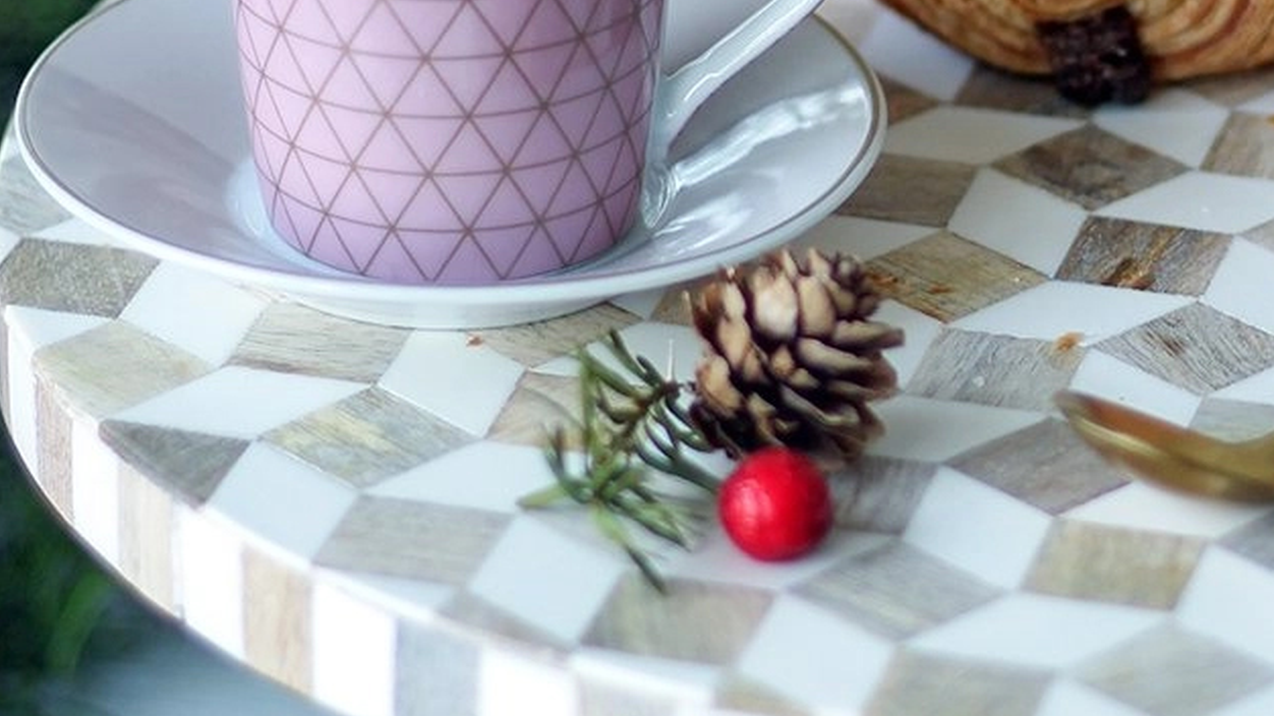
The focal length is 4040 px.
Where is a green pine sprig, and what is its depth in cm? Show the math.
Pixel: (627, 454)
Edge pixels: (609, 332), (654, 590)
Apparent size = √((654 − 609)² + (590 − 332)²) = 262 px
Real size ≈ 3.3 cm
Depth = focal length × real size / apparent size = 4040 × 3.3 / 262 = 50.9 cm
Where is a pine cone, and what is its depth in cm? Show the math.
Pixel: (790, 354)
Edge pixels: (780, 249), (802, 452)
Apparent size = √((802 − 780)² + (452 − 249)²) = 204 px
Real size ≈ 2.6 cm
Depth = focal length × real size / apparent size = 4040 × 2.6 / 204 = 51.5 cm
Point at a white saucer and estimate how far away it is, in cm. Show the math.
Pixel: (208, 210)
Edge pixels: (23, 143), (867, 163)
Apparent size = √((867 − 23)² + (163 − 143)²) = 844 px
Real size ≈ 11.7 cm
Depth = focal length × real size / apparent size = 4040 × 11.7 / 844 = 56.0 cm
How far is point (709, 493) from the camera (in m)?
0.51
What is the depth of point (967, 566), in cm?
49.5
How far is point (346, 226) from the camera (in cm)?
53.9
